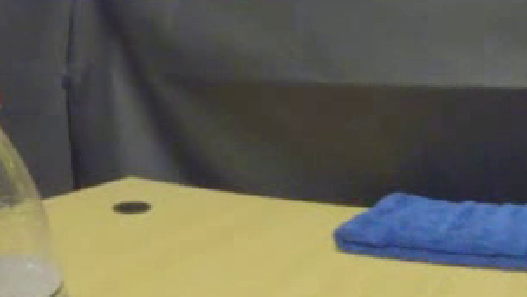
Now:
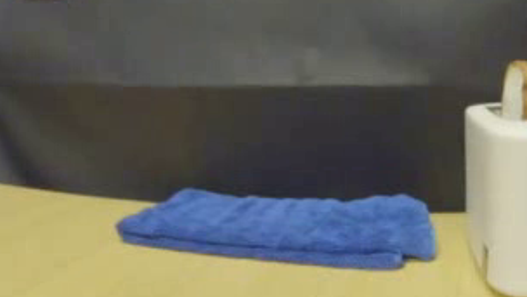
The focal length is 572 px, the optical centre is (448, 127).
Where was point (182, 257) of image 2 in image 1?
[417, 268]
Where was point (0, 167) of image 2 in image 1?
[163, 165]
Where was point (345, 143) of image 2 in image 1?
out of view
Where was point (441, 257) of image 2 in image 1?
out of view
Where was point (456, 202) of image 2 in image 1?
out of view
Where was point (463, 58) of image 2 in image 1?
out of view
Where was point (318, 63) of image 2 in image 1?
out of view
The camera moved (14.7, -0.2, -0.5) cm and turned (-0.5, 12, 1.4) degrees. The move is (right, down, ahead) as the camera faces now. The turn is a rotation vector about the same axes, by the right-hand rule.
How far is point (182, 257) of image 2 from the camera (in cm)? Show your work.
Same point in image 1: (417, 268)
Lens distortion: too large to triangulate
Estimated depth ≈ 55.7 cm
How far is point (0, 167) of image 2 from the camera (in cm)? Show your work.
Same point in image 1: (163, 165)
Lens distortion: too large to triangulate
Estimated depth ≈ 83.1 cm
